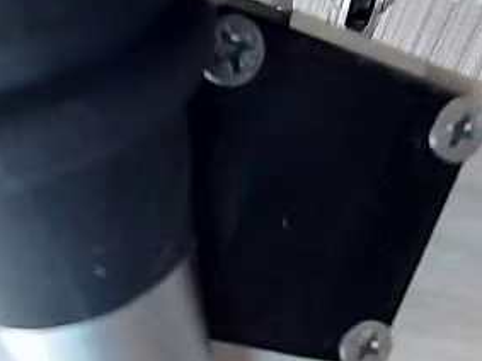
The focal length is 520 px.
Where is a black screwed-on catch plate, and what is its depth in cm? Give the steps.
Position in the image: (322, 186)
Opposite edges: (241, 342), (358, 57)
Apparent size = √((358 − 241)² + (342 − 57)²) = 308 px
True size ≈ 5.0 cm
Distance from the camera = focal length × true size / apparent size = 520 × 5.0 / 308 = 8.4 cm
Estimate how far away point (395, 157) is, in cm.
8.1
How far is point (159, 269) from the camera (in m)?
0.065
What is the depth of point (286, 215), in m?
0.082
